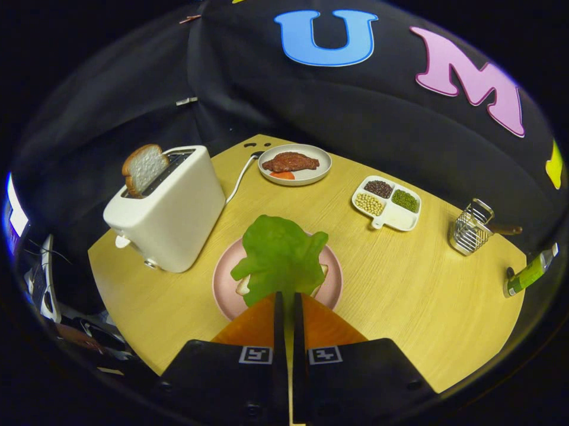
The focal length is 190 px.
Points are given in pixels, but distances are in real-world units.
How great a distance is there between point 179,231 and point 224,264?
3.67 inches

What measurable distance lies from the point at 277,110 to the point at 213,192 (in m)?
0.497

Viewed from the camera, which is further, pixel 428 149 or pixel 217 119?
pixel 217 119

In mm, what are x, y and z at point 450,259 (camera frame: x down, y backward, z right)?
(107, -282, 345)

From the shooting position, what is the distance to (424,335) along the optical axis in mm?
185

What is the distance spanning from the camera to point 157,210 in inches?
8.62

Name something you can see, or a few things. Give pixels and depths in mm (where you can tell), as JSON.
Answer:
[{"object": "leafy greens", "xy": [280, 257]}, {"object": "toaster", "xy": [167, 207], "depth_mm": 238}, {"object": "pink plate", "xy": [222, 290], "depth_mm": 265}]

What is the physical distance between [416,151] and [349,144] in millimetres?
215

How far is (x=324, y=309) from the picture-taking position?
0.367 ft

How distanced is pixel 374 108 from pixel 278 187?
1.227ft

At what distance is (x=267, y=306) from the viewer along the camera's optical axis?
119 millimetres

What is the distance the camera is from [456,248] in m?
0.288

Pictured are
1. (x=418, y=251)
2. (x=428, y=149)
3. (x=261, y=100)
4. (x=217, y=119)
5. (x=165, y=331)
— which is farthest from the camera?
(x=217, y=119)

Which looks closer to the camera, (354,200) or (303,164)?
(354,200)

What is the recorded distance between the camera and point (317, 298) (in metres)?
0.262

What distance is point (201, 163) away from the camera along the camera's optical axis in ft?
1.000

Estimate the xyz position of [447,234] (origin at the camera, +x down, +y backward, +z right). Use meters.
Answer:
(0.052, -0.327, 0.374)

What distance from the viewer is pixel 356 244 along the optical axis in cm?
34.4
